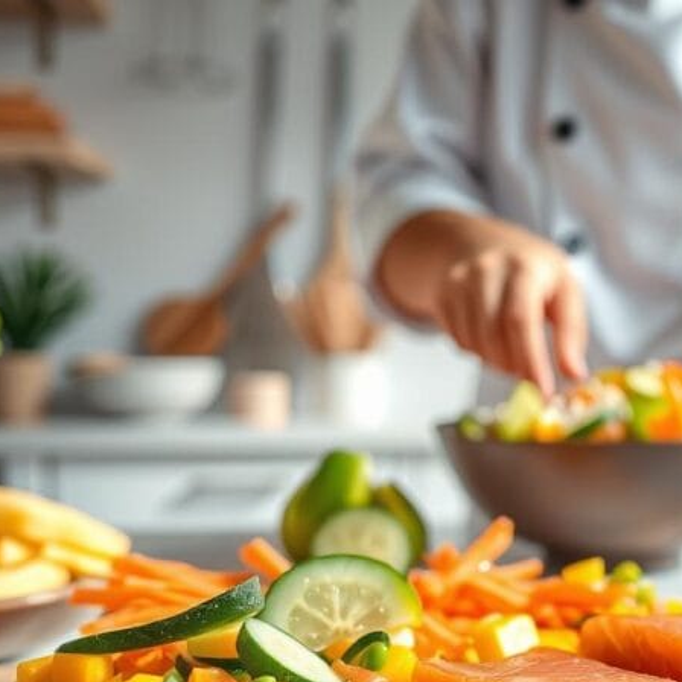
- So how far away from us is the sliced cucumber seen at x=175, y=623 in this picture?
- 89 cm
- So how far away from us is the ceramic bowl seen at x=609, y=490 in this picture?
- 127 cm
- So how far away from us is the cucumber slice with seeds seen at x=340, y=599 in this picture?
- 95 cm
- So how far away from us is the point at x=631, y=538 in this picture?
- 130 cm
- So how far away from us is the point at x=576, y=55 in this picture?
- 168 cm
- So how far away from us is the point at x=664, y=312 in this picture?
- 170 cm
